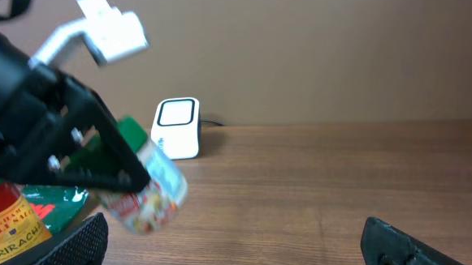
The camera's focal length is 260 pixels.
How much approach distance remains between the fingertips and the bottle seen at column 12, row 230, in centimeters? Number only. 9.7
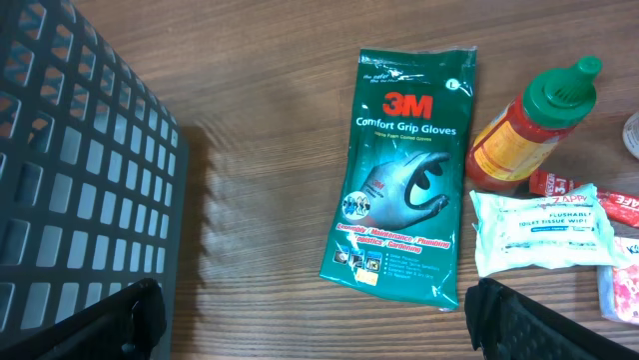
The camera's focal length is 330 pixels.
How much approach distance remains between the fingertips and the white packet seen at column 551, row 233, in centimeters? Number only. 17.4
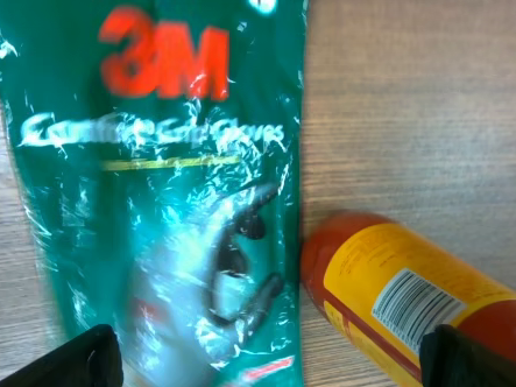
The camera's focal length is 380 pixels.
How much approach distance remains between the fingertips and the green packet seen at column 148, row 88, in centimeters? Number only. 11.2
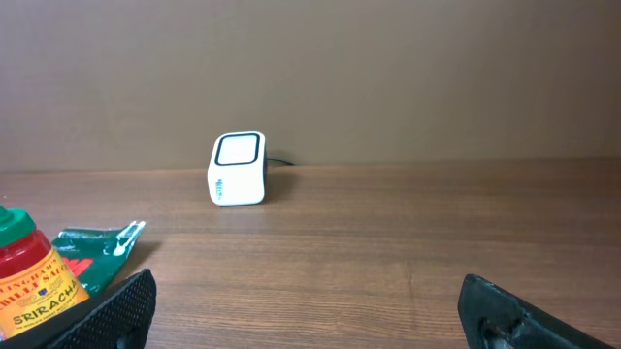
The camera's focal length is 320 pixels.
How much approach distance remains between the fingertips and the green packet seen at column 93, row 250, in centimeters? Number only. 24.8
